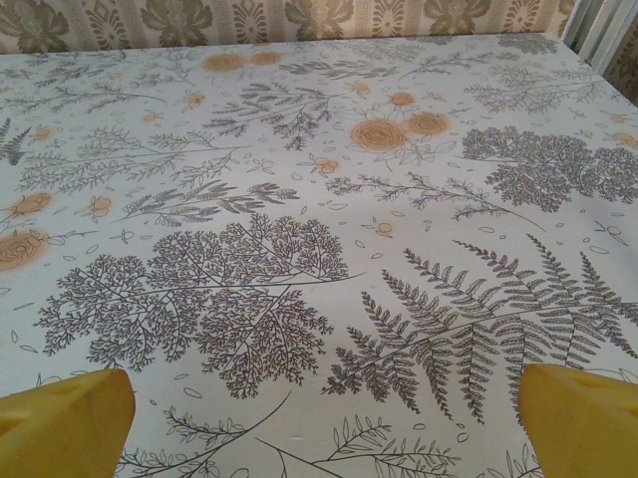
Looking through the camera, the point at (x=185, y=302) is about 195 mm away.
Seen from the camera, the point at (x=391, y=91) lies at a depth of 330 mm.
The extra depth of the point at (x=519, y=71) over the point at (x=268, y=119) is 50 mm.
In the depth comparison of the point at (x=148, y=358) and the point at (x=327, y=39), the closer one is the point at (x=148, y=358).
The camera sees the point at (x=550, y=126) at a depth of 294 mm.
